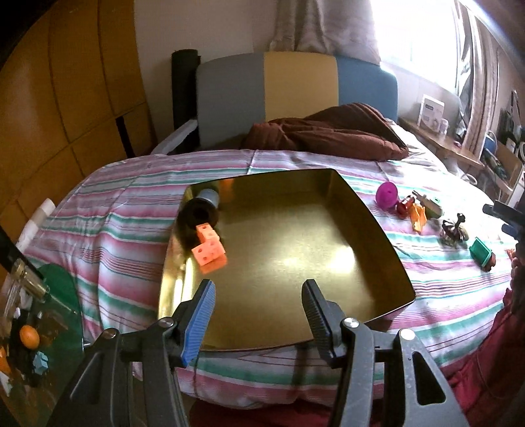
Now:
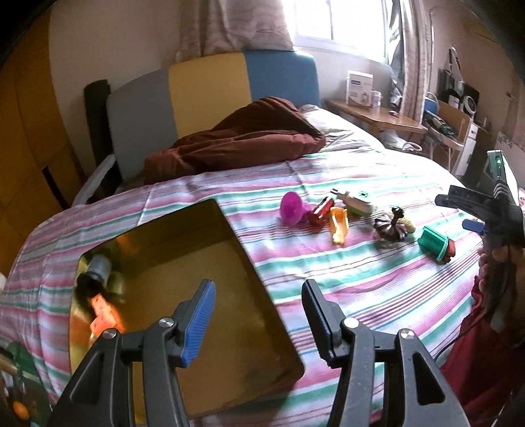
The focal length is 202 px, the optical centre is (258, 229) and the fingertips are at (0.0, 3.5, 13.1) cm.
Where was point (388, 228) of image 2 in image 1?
[452, 228]
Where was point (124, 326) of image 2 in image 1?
[227, 259]
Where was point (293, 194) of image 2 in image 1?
[391, 184]
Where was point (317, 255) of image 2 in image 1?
[403, 234]
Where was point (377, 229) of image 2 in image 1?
[444, 228]
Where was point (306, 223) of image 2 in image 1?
[395, 210]
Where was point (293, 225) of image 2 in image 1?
[386, 209]
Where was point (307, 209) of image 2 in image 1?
[397, 199]
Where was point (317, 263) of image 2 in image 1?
[403, 240]
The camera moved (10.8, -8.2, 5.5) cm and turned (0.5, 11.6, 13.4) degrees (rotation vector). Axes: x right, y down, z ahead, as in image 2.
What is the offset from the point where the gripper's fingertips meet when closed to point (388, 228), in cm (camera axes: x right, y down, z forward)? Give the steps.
Same point in image 1: (452, 228)
Lens distortion: too large to triangulate
Estimated depth ≈ 28.2 cm
Right of the camera ≈ 21.3 cm
Down from the camera ≈ -0.2 cm
Offset = (right, down, depth) - fingertips = (21.3, -0.2, 28.2) - (0.0, 3.5, 13.1) = (21.3, -3.7, 15.1) cm
Between the fingers? no
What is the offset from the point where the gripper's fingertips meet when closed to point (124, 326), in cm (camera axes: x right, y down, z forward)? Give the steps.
Same point in image 1: (227, 259)
Lens distortion: too large to triangulate
Estimated depth ≈ 22.4 cm
Right of the camera ≈ -19.7 cm
Down from the camera ≈ 14.4 cm
Offset = (right, down, depth) - fingertips = (-19.7, 14.4, 22.4) - (0.0, 3.5, 13.1) = (-19.7, 10.9, 9.3) cm
Between the fingers? no
